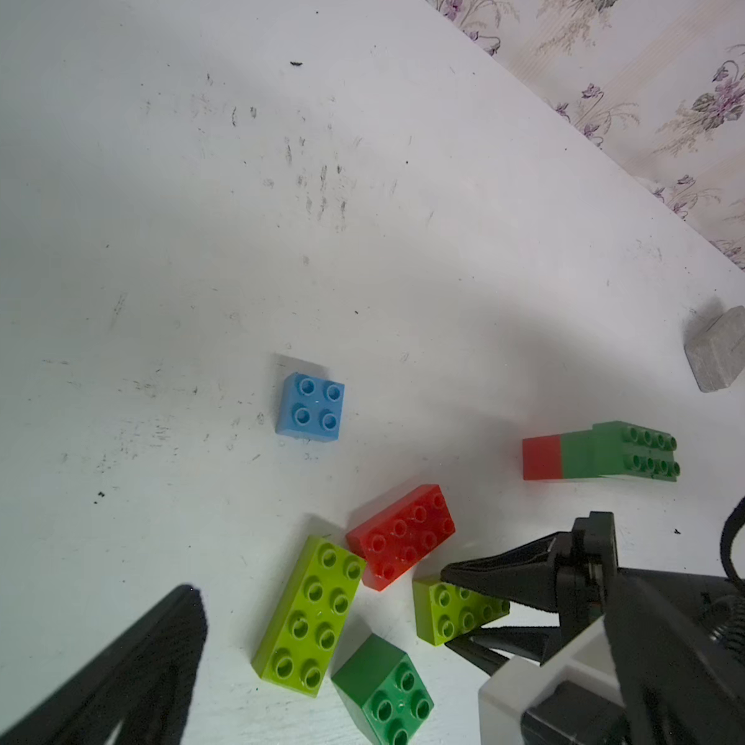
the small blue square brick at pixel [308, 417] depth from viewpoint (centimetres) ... 23.3
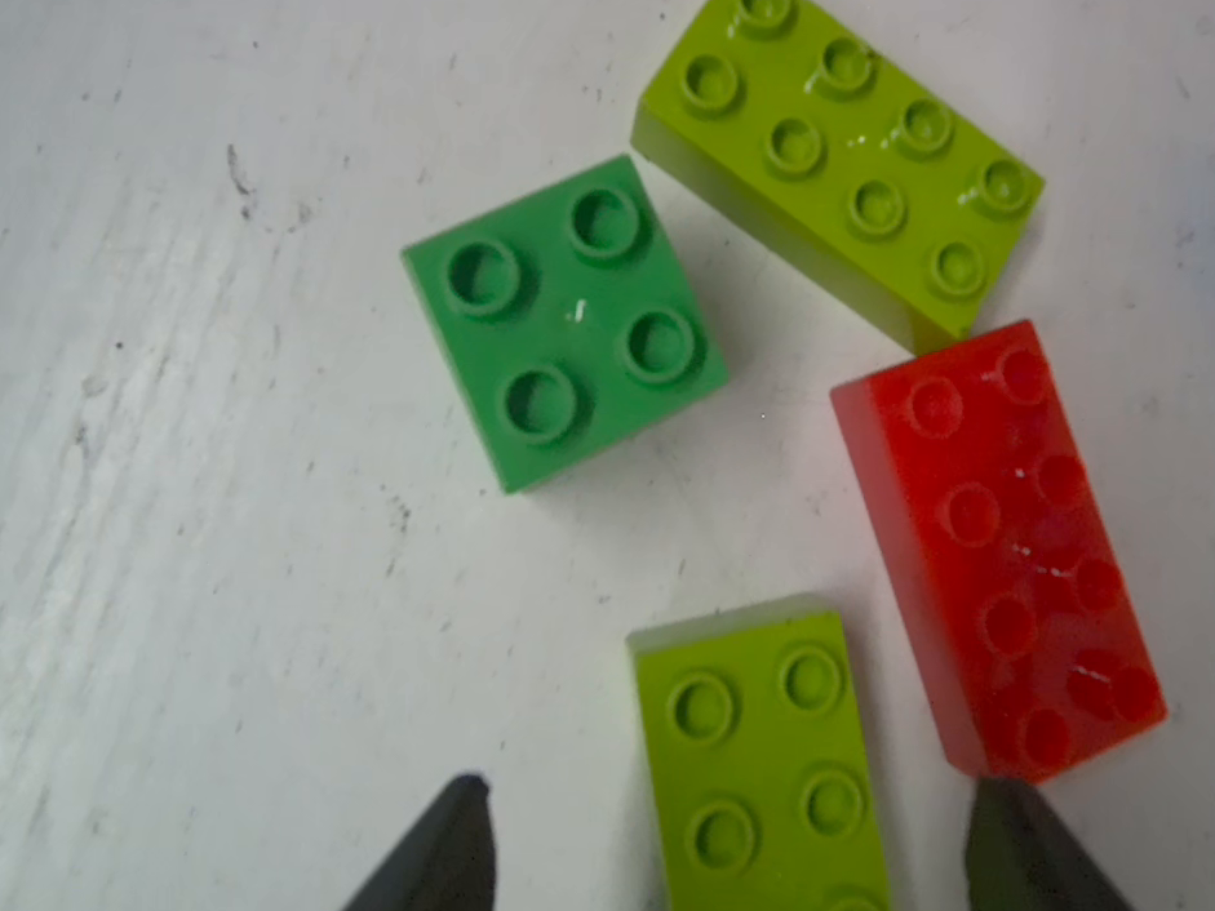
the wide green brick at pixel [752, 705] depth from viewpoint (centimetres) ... 12.6
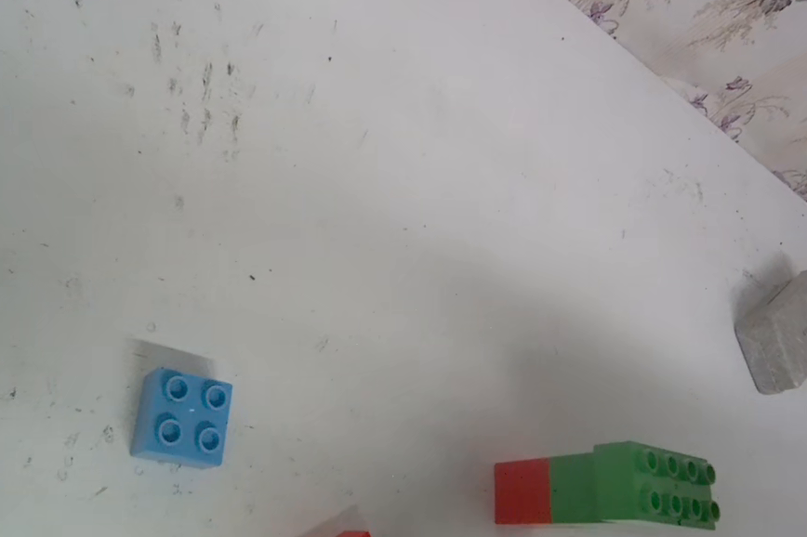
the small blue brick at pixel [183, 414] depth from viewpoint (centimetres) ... 24.4
